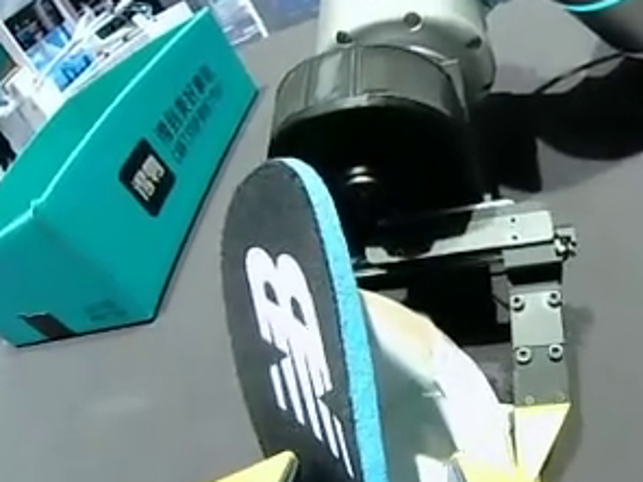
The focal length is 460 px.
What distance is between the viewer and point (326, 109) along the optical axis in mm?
134

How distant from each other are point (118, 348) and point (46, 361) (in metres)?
0.14

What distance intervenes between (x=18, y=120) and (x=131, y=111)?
551.7cm

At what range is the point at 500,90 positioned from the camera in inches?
14.59

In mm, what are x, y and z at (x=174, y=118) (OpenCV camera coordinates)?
(-150, -124, 438)

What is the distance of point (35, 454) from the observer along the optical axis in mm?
340

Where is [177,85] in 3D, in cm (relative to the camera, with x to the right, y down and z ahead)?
(-15.4, -16.2, 44.6)

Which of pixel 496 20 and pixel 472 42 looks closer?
pixel 472 42

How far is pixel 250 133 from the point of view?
1.712 ft

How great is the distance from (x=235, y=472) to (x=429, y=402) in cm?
17.4

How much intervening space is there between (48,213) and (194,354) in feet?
0.49

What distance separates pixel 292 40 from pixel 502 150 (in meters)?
0.53

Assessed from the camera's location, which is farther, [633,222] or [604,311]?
[633,222]

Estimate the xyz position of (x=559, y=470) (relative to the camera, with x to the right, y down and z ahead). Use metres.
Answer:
(0.101, 0.099, 0.162)

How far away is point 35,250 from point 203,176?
197mm

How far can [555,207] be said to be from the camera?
26.0 cm

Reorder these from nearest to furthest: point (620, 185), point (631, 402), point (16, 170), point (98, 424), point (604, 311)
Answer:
point (631, 402), point (604, 311), point (620, 185), point (98, 424), point (16, 170)

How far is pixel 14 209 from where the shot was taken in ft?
1.73

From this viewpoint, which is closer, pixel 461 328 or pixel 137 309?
pixel 461 328

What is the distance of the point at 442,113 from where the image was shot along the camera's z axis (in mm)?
136

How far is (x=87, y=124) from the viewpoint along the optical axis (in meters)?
0.67

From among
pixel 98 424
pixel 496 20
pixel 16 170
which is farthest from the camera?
pixel 16 170

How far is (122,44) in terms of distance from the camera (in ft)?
14.95
